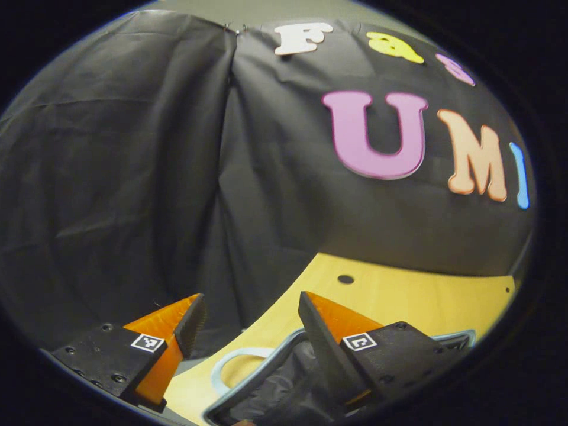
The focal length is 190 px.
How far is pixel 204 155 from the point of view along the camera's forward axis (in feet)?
2.069

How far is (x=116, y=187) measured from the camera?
0.391 metres

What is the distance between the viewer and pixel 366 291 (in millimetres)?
469

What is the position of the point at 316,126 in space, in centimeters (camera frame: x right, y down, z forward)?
(11.8, -31.7, 55.8)

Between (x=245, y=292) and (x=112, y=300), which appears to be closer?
(x=112, y=300)

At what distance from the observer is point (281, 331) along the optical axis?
0.336 metres

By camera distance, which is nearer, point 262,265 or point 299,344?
point 299,344

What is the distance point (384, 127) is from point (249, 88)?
20.65 inches

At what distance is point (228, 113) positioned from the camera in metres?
0.652

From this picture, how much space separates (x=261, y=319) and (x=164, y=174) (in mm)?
576

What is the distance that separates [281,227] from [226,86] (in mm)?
727

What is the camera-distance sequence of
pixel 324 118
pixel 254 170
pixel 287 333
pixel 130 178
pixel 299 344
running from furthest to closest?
pixel 254 170 > pixel 324 118 > pixel 130 178 > pixel 287 333 > pixel 299 344

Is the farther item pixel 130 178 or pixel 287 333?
pixel 130 178

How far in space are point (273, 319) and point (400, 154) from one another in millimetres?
601

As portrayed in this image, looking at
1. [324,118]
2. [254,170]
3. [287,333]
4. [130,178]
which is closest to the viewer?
[287,333]

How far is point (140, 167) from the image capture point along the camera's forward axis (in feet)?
1.459

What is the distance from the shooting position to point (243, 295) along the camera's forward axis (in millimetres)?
840

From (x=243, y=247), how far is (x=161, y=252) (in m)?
0.334

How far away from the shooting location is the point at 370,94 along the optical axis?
0.436m

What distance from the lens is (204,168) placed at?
0.642 metres

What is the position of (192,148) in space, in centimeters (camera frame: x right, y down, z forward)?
(-32.0, -27.1, 58.9)

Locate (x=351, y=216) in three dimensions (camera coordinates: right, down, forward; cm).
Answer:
(22.9, 1.4, 60.9)

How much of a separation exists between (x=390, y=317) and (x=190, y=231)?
2.371ft
